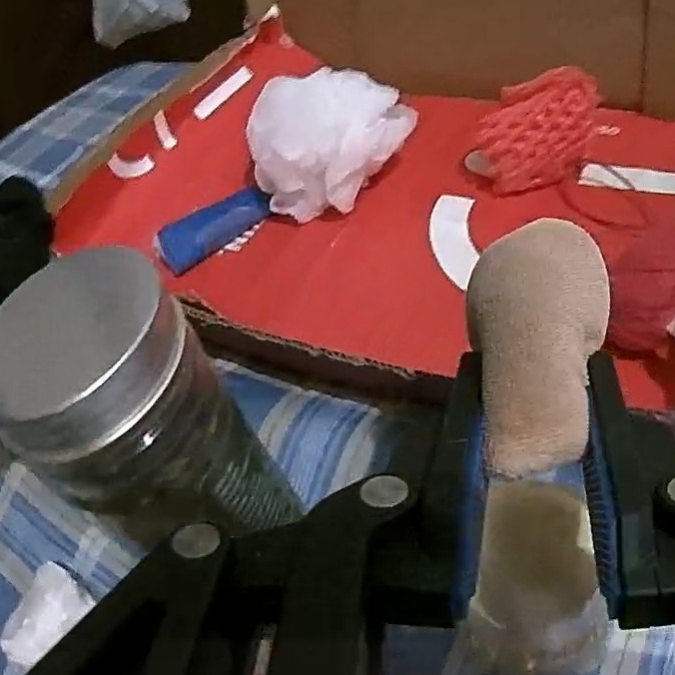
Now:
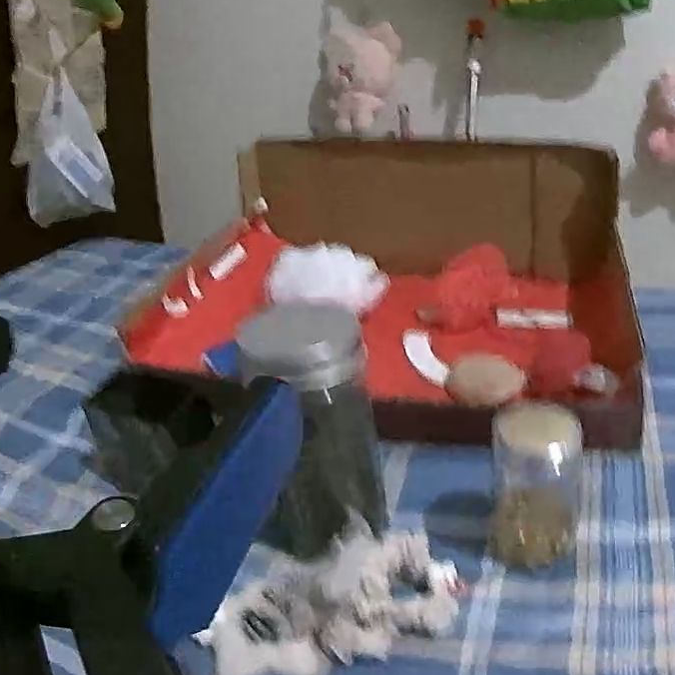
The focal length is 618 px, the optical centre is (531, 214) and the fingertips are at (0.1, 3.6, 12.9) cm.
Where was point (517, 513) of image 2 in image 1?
[489, 646]
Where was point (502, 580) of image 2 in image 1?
out of view
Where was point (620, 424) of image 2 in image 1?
out of view
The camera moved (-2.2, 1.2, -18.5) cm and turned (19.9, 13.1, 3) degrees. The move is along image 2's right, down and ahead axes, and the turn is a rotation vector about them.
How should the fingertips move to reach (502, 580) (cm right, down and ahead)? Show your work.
Match in image 1: out of view, so can't triangulate
Depth by eye ≈ 26.2 cm
Right of the camera ≈ -1.4 cm
Down from the camera ≈ 17.8 cm
Offset = (right, down, depth) - fingertips = (-1.4, 17.8, 26.2) - (0.1, 3.6, 12.9) = (-1.5, 14.2, 13.3) cm
Is that point where the fingertips would close? no
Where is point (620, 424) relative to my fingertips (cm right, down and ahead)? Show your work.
Match in image 1: out of view, so can't triangulate
Depth by eye ≈ 35.0 cm
Right of the camera ≈ 5.3 cm
Down from the camera ≈ 12.5 cm
Offset = (right, down, depth) - fingertips = (5.3, 12.5, 35.0) - (0.1, 3.6, 12.9) = (5.2, 8.9, 22.1) cm
Is that point where the fingertips would close? no
